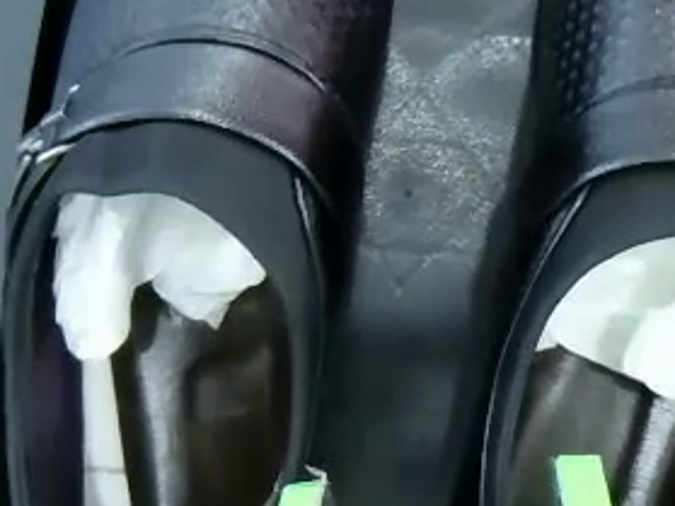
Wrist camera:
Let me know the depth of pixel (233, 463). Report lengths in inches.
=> Pixel (233, 463) sits about 8.3 inches away.
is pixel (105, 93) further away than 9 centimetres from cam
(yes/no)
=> yes
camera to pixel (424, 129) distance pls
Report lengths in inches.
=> Roughly 10.1 inches from the viewpoint.
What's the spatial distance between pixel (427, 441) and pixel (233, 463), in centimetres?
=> Estimated: 6.9 centimetres.
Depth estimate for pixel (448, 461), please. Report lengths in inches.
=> Close to 10.0 inches.
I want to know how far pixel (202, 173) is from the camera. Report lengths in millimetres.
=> Looks like 173 millimetres.
